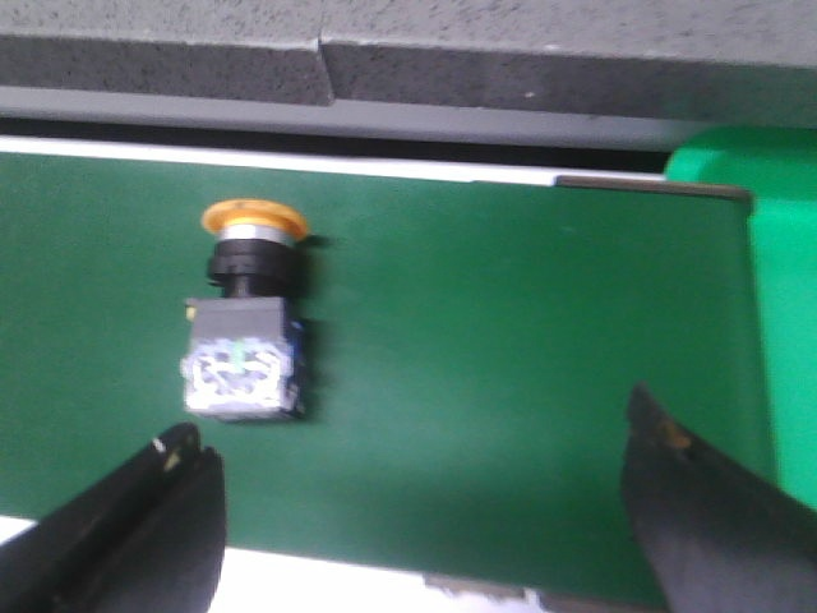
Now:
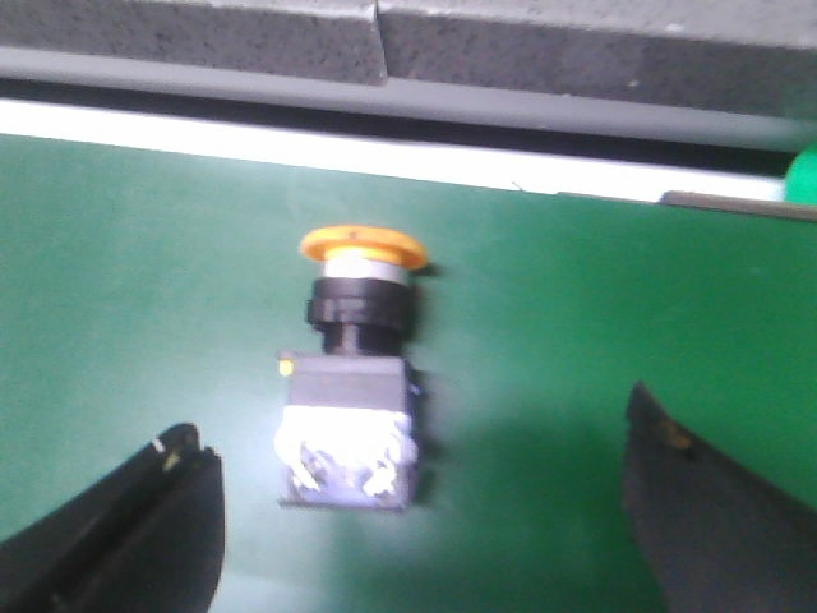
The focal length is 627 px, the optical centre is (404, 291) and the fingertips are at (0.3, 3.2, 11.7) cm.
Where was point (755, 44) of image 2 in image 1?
[614, 57]
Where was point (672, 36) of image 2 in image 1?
[551, 53]
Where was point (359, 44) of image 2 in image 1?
[308, 70]
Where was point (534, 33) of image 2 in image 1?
[445, 56]
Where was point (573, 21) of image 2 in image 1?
[474, 45]
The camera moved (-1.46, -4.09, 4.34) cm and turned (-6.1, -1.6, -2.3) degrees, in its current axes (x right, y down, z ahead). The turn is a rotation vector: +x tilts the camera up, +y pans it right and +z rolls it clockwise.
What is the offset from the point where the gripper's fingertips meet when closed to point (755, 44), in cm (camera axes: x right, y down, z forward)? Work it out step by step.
Same point in image 1: (614, 57)
Lens distortion: small
Corrected for the turn = (614, 57) rotated by (6.1, 1.6, 2.3) degrees = (655, -16)
Parallax in x = 655 - 755 = -100 px
Pixels from centre = 655 - 404 = 251 px
Depth = (focal length × move right - pixels from centre × move ahead) / parallax = (627 × (-1.46) - 251 × 4.34) / (-100) = (-915.42 - 1089.34) / (-100) = -2004.76 / (-100) = 20.0 cm
Right of the camera = (x - centre x) × depth / focal length = (755 - 404) × 20.0 / 627 = 11.2 cm
Down from the camera = (y - centre y) × depth / focal length = (44 - 291) × 20.0 / 627 = -7.9 cm
From the fingertips = (right, down, depth) - fingertips = (11.2, -7.9, 20.0) - (0.3, 3.2, 11.7) = (10.9, -11.1, 8.3) cm
Would closing now pinch that exact spot? no
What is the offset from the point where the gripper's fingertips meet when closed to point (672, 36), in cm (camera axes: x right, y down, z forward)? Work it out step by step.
Same point in image 1: (551, 53)
Lens distortion: small
Corrected for the turn = (551, 53) rotated by (6.1, 1.6, 2.3) degrees = (589, -22)
Parallax in x = 589 - 672 = -83 px
Pixels from centre = 589 - 404 = 185 px
Depth = (focal length × move right - pixels from centre × move ahead) / parallax = (627 × (-1.46) - 185 × 4.34) / (-83) = (-915.42 - 802.9) / (-83) = -1718.32 / (-83) = 20.7 cm
Right of the camera ≈ 8.7 cm
Down from the camera ≈ -8.3 cm
From the fingertips = (right, down, depth) - fingertips = (8.7, -8.3, 20.7) - (0.3, 3.2, 11.7) = (8.4, -11.5, 9.0) cm
Would closing now pinch that exact spot? no
